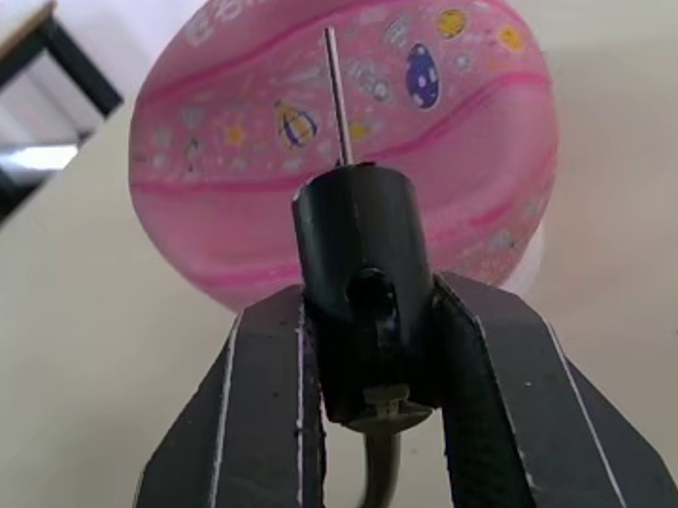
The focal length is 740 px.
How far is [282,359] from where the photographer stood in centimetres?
7.9

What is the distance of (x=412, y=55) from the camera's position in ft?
0.923

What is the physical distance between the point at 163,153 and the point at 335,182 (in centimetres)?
21.5

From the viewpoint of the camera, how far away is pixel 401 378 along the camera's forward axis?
9.1 centimetres

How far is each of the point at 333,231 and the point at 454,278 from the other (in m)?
0.018

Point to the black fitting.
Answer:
[357, 291]

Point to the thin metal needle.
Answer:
(337, 97)

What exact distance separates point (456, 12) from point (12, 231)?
2.058 feet

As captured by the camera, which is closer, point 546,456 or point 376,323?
point 546,456

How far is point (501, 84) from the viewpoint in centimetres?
25.9

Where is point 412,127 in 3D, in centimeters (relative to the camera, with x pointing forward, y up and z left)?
(28.0, 4.7, -2.7)

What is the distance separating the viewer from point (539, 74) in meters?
0.261

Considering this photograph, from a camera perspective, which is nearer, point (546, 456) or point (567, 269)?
point (546, 456)

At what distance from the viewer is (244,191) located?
0.303 meters

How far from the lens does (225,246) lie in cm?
28.9

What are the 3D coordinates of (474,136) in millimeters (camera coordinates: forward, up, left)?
(262, 41, -48)

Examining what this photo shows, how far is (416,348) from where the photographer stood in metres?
0.092

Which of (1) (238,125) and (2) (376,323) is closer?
(2) (376,323)
